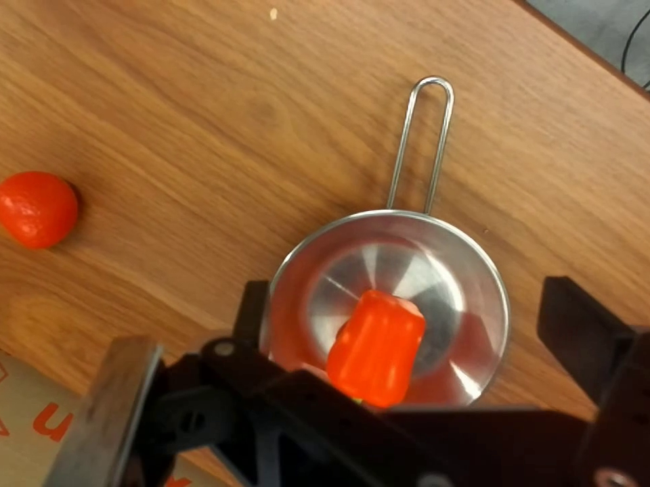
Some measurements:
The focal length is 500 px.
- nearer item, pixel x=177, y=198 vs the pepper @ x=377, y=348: pepper @ x=377, y=348
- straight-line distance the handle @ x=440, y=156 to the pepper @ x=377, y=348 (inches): 4
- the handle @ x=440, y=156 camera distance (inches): 10
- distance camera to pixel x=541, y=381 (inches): 12
